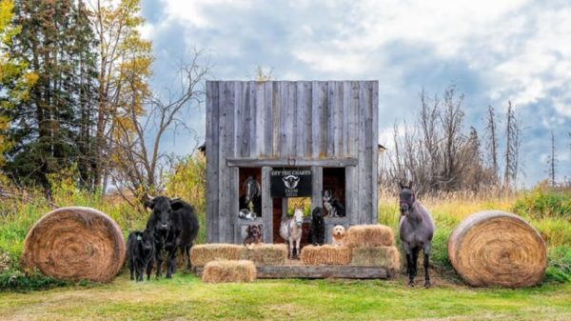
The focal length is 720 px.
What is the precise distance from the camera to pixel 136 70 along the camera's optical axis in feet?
91.5

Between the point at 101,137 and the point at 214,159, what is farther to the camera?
the point at 101,137

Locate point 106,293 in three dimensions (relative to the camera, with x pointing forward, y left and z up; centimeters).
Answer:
(1114, 277, -206)

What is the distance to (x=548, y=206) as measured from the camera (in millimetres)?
19516

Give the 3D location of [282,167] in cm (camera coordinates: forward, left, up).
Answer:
(1480, 7, -14)

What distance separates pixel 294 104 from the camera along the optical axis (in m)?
14.8

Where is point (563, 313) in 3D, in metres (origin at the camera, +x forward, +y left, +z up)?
(9.32, -3.59, -1.98)

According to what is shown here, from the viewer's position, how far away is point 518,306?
10484 mm

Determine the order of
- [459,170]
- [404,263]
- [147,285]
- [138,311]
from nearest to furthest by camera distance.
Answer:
[138,311] → [147,285] → [404,263] → [459,170]

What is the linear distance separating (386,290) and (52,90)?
2154 cm

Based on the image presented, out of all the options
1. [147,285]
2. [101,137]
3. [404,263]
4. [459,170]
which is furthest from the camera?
[459,170]

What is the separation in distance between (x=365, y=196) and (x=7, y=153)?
20045mm

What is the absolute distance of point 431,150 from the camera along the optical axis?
1066 inches

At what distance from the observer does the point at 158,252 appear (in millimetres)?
11680

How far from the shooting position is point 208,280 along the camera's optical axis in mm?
11969

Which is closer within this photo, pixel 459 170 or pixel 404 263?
pixel 404 263

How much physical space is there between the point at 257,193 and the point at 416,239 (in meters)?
3.80

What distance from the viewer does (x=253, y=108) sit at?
1481 centimetres

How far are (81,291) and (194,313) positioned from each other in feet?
10.2

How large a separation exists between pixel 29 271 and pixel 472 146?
19.4 metres

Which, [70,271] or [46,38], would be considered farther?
[46,38]

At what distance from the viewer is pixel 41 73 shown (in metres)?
29.6

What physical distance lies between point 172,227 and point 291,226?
291 cm
